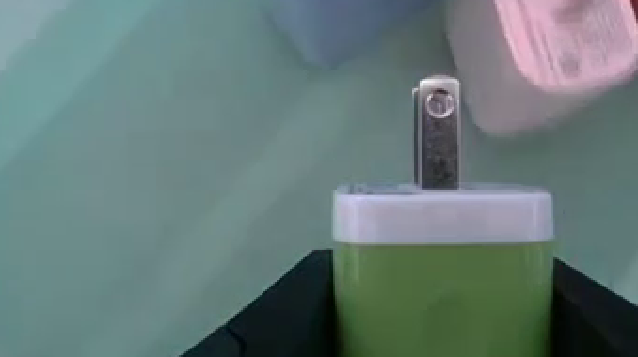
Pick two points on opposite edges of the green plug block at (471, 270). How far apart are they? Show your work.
True size: about 3.0 cm
Edges: (334, 270), (552, 270)
Size in pixels = 552 - 334 = 218 px
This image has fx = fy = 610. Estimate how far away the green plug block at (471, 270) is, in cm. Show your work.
Depth = focal length * true size / size in pixels = 610 * 3.0 / 218 = 8.4 cm
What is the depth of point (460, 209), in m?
0.083
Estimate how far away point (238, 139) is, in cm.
15.7
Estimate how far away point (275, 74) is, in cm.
16.0
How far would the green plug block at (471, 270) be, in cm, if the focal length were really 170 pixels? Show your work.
Depth = focal length * true size / size in pixels = 170 * 3.0 / 218 = 2.3 cm
